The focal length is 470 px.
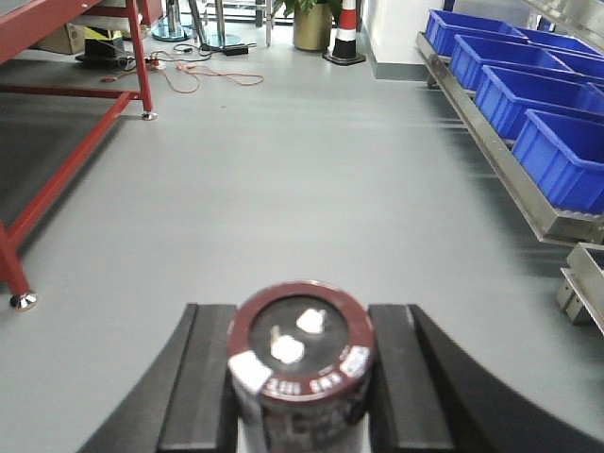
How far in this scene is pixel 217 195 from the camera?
198.8 cm

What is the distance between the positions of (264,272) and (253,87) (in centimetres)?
159.2

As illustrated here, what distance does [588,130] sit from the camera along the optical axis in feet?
5.583

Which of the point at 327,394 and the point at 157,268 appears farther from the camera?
the point at 157,268

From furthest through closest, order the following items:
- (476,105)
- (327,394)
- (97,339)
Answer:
1. (476,105)
2. (97,339)
3. (327,394)

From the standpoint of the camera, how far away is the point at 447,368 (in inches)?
3.63

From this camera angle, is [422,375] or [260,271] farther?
[260,271]

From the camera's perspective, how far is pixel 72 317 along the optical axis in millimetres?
1464

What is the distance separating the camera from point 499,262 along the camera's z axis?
172.1 cm

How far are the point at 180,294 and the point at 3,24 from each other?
962 mm

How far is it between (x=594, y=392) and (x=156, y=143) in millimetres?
2020

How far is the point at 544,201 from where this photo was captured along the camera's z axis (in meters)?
1.554

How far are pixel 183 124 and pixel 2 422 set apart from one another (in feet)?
5.383

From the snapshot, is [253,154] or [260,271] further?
[253,154]

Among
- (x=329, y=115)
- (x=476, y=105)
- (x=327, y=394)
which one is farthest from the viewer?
(x=329, y=115)

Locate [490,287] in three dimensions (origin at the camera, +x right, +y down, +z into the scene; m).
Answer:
(0.653, 0.268, 1.625)

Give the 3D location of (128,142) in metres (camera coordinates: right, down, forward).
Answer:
(-0.850, -0.332, 2.312)

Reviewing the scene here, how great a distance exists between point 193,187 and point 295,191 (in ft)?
1.455

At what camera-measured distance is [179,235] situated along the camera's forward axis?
1.776 meters

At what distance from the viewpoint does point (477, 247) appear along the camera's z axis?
5.859 feet

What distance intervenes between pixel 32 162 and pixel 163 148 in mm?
577

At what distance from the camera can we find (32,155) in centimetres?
219.6

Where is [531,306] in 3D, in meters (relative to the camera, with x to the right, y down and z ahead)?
(0.765, 0.320, 1.562)
